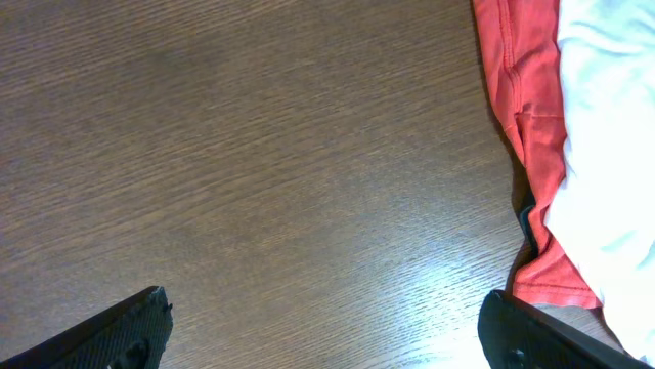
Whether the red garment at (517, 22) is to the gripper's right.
yep

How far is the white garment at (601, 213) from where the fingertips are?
9.4 inches

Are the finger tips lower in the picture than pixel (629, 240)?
yep

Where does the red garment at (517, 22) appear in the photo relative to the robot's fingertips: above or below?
above

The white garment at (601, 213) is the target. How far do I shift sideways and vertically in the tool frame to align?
7.6 inches right; 1.8 inches down

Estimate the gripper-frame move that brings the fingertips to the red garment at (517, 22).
5.1 inches right; 3.1 inches up; 7.0 inches forward

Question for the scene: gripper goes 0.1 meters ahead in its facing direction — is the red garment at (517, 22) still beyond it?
yep

